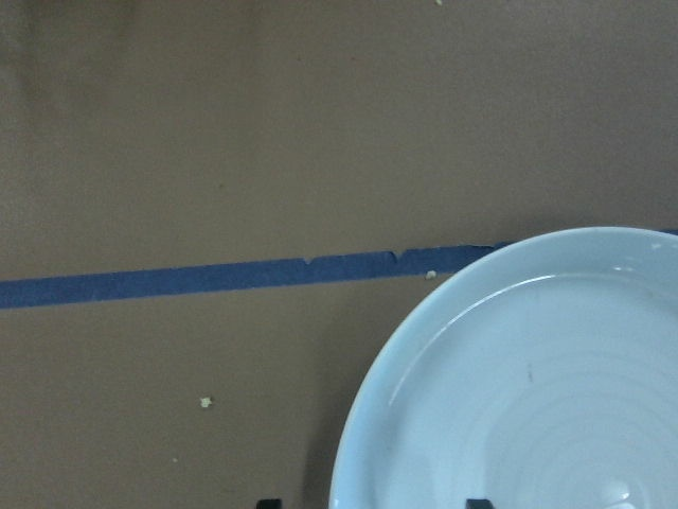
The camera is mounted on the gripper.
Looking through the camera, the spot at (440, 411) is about 165 mm away.
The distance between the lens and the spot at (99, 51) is 186 mm.
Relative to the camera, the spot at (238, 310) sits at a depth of 173 mm.
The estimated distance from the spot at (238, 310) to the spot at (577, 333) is 118 mm.
